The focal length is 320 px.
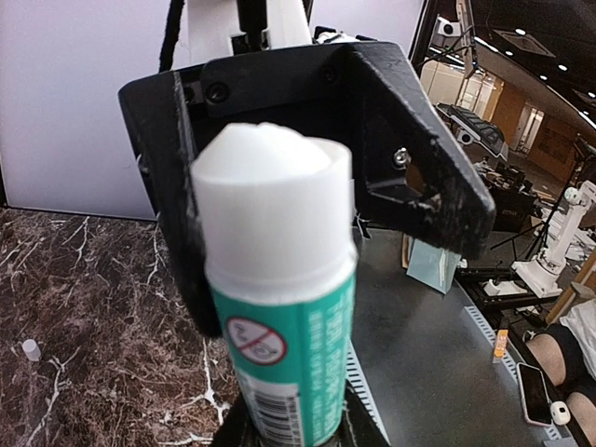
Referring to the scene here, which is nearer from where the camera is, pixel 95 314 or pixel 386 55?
pixel 386 55

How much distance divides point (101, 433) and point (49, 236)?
449 mm

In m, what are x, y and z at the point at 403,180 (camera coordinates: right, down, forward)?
(0.045, -0.018, 0.122)

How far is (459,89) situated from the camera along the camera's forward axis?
156.68 inches

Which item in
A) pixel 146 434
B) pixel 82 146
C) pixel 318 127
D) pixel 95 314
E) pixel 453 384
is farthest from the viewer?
pixel 82 146

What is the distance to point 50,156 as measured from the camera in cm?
61.9

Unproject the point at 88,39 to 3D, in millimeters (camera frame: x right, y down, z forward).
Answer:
(-426, -392, 505)

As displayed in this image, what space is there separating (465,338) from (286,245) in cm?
68.7

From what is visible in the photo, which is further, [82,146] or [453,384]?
[82,146]

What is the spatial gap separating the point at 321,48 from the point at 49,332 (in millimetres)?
522

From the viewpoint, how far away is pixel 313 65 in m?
0.106

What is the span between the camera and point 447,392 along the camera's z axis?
17.65 inches

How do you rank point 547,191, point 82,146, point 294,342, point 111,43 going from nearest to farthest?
point 294,342, point 111,43, point 82,146, point 547,191

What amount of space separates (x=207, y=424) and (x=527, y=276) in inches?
36.83

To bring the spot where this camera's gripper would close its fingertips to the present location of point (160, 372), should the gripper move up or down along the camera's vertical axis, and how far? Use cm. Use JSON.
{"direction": "down", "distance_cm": 15.3}

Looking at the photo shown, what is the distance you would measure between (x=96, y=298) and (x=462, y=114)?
0.833 meters

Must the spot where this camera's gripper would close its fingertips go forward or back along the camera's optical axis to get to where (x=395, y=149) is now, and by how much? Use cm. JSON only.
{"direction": "forward", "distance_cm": 2.3}

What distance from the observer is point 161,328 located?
1.495 ft

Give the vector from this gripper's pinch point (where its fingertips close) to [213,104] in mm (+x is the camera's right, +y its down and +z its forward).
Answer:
(-29, -96, 13)

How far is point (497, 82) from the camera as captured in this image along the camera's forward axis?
3.935 meters

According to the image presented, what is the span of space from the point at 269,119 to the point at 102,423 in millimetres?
409

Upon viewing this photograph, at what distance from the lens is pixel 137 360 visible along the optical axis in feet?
1.295

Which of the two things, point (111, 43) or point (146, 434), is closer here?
point (146, 434)

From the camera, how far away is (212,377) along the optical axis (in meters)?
0.408

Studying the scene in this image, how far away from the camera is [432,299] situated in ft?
2.183

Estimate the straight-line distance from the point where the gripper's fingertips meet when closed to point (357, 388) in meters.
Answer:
0.408

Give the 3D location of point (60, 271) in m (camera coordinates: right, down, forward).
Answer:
(-0.428, 0.086, 0.484)
